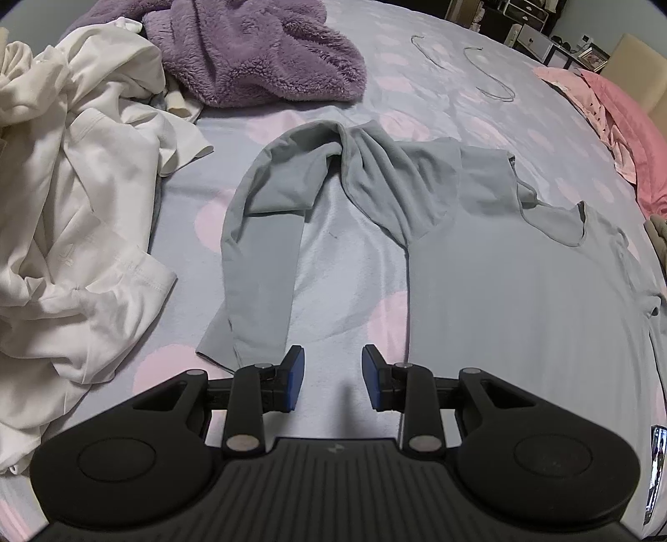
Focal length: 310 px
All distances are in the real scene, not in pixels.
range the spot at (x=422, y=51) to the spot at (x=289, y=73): 0.495 metres
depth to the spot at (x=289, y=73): 0.317 metres
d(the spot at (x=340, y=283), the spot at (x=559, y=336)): 0.239 metres
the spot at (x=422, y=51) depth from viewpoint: 0.594 metres
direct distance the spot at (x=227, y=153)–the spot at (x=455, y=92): 0.458 metres
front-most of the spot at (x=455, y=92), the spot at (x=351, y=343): The spot at (x=351, y=343)
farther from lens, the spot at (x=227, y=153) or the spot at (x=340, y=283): The spot at (x=227, y=153)
